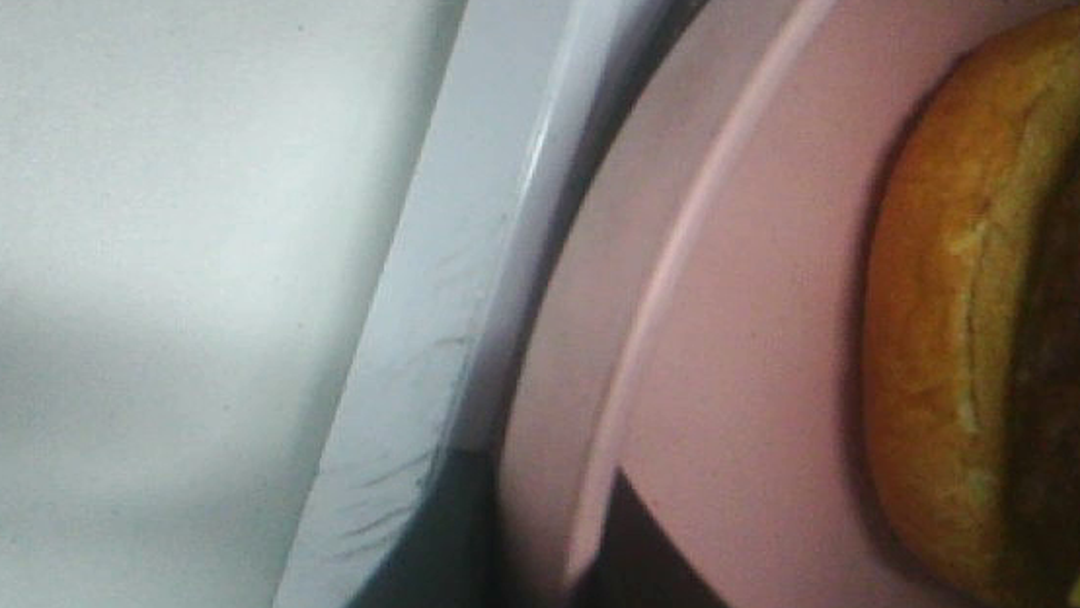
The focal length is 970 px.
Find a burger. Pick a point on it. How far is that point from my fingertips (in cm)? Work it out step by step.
Where the fingertips would meet: at (519, 518), depth ~ 12.0 cm
Burger: at (985, 322), depth ~ 13.6 cm
Forward = object depth - fingertip depth = 13.6 - 12.0 = 1.6 cm
Right of the fingertips ~ 6.5 cm
Down from the fingertips ~ -2.3 cm
Straight-line distance = sqrt(forward**2 + right**2 + down**2) = sqrt(1.6**2 + 6.5**2 + (-2.3)**2) = 7.1 cm
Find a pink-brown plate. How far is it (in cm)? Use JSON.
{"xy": [712, 281], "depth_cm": 13.9}
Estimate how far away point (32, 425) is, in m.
0.143
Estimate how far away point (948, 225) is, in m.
0.140
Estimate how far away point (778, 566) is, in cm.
15.5
